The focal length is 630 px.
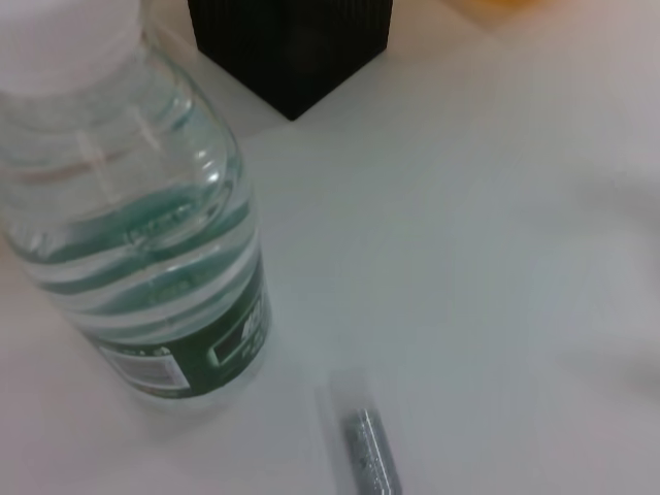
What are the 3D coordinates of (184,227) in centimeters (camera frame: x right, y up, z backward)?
(-3.2, 0.5, -14.4)

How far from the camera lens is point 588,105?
1.024 ft

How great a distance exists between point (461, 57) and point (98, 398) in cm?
23.8

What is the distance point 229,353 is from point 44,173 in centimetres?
8.9

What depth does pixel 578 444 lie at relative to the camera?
232 millimetres

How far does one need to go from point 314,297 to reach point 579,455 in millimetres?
115

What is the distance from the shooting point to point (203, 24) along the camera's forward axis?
302mm

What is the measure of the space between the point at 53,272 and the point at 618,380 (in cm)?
20.7

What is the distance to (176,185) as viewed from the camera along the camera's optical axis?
0.137m

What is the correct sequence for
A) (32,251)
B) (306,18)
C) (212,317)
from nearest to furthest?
(32,251)
(212,317)
(306,18)

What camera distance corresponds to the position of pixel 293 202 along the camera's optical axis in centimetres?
28.2

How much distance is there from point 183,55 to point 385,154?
0.388 feet

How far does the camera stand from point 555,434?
233 mm

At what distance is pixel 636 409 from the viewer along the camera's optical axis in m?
0.238

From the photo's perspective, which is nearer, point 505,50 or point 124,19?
point 124,19

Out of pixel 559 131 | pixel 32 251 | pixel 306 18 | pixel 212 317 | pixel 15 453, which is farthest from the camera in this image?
pixel 559 131

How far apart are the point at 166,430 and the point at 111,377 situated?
3.1 cm

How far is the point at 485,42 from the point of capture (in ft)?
1.091

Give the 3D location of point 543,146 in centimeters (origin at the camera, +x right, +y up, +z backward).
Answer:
(10.5, 4.9, -29.9)

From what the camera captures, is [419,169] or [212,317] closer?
[212,317]

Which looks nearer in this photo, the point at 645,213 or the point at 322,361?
the point at 322,361

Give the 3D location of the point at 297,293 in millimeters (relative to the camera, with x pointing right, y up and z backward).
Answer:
(-11, -18, -260)

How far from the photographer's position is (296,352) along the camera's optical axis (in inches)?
9.74
